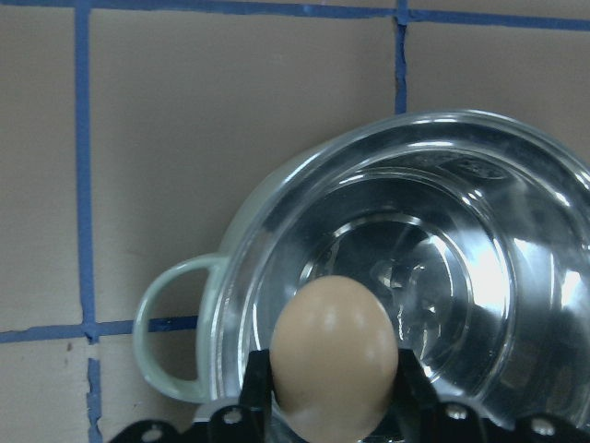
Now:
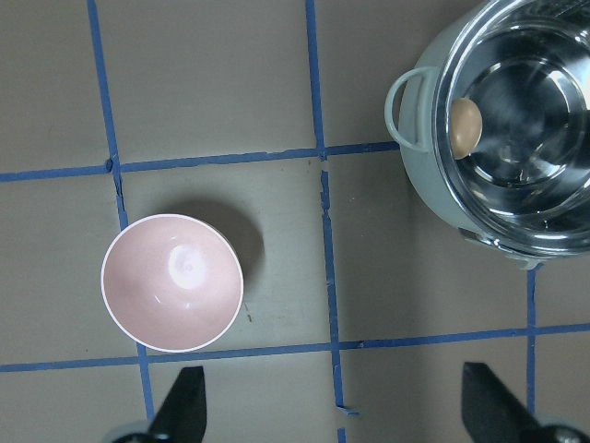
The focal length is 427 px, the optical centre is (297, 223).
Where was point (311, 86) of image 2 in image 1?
[77, 228]
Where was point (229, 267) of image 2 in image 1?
out of view
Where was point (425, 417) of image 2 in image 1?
out of view
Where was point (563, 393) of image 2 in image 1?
out of view
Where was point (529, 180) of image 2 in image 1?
hidden
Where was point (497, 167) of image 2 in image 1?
hidden
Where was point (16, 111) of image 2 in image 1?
out of view
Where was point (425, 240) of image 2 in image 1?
out of view
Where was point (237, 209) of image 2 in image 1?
out of view
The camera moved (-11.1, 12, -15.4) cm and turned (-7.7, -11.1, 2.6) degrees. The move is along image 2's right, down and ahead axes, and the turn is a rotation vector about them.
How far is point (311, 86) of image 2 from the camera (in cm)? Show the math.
In image 1: (77, 228)
Lens distortion: small
With the camera's turn undone = (77, 228) rotated by (7.7, 11.1, -2.6) degrees = (172, 180)
Disparity in x = 172 − 311 = -139 px
Pixels from centre = 172 − 297 = -125 px
Depth = (focal length × move right − pixels from centre × move ahead) ÷ disparity = (427 × (-11.1) − (-125) × (-15.4)) ÷ (-139) = (-4739.7 − 1925) ÷ (-139) = -6664.7 ÷ (-139) = 47.9 cm
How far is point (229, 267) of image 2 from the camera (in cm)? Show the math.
In image 1: out of view, so can't triangulate
Depth by eye ≈ 48.3 cm
